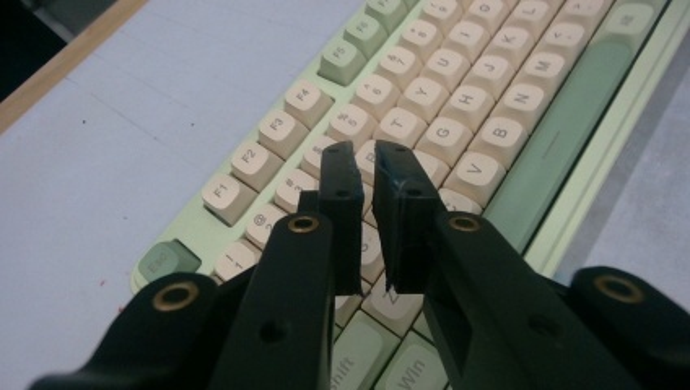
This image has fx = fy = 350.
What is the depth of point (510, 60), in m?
0.15
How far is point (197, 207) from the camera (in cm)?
16.0
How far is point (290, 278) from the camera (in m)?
0.06
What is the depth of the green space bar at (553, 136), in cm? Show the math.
Actual span ≈ 1.7 cm
Endpoints: (538, 127), (580, 152)
Span in pixels = √((580 − 538)² + (152 − 127)²) = 49 px
Depth = focal length × actual span / span in pixels = 350 × 1.7 / 49 = 12.1 cm
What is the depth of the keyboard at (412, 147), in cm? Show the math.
Actual span ≈ 14.2 cm
Endpoints: (310, 64), (557, 265)
Span in pixels = √((557 − 310)² + (265 − 64)²) = 318 px
Depth = focal length × actual span / span in pixels = 350 × 14.2 / 318 = 15.6 cm
